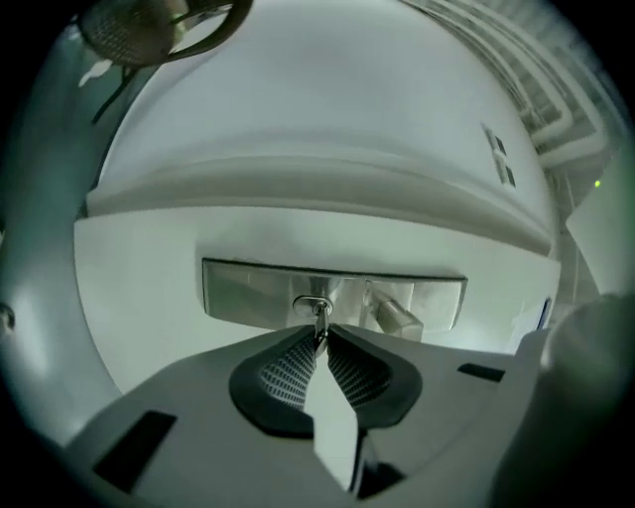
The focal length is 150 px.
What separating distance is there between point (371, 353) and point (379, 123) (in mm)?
344

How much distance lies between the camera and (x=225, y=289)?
0.140 metres

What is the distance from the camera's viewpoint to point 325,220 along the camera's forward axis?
146 millimetres

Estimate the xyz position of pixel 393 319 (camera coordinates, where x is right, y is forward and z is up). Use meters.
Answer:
(0.070, 0.124, -0.063)

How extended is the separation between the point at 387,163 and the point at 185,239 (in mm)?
301

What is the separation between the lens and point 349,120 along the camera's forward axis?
216 millimetres

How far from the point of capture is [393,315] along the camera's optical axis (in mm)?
128

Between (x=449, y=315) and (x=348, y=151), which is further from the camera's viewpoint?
(x=348, y=151)

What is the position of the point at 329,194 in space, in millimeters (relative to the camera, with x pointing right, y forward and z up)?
(15, 188, 75)

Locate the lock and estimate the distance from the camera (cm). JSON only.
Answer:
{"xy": [304, 305], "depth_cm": 14.0}

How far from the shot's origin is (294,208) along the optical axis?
0.144 m

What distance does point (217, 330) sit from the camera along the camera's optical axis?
151 millimetres

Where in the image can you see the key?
[318,318]

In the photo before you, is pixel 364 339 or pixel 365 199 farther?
pixel 365 199

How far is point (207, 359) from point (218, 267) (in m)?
0.110

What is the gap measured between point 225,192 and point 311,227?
0.436 ft

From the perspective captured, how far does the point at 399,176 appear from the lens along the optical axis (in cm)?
20.0

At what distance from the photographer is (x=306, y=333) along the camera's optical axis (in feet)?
0.300

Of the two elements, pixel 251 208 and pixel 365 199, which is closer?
pixel 251 208
